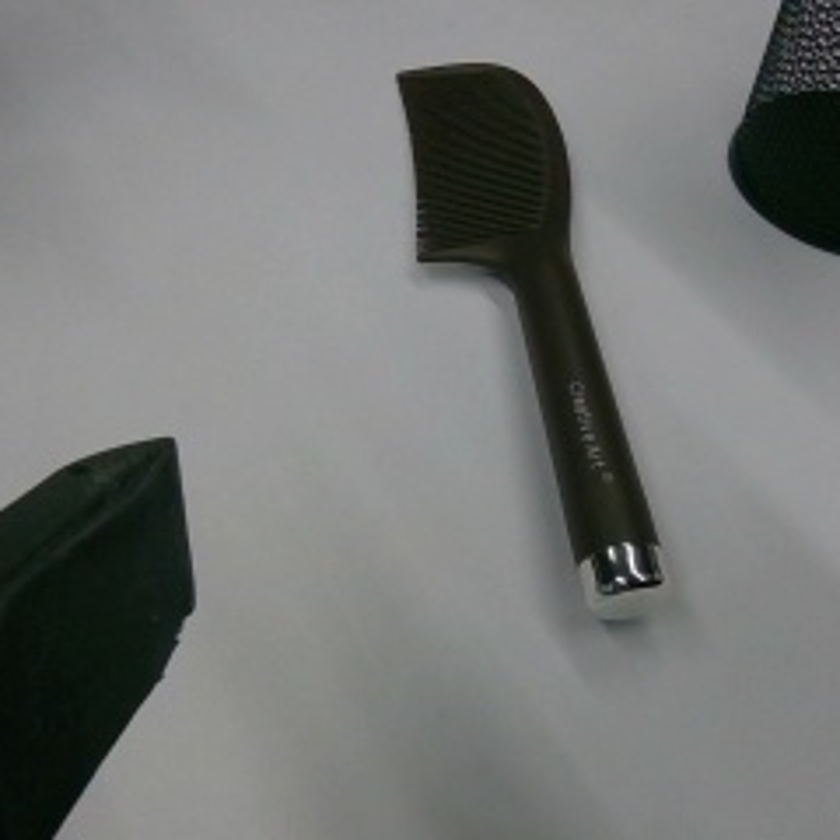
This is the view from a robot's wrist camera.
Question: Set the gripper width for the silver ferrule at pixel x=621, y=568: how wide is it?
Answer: ~16mm

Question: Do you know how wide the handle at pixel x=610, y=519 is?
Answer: ~17mm

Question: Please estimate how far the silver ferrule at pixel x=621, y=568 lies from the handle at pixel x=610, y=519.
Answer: ~11mm

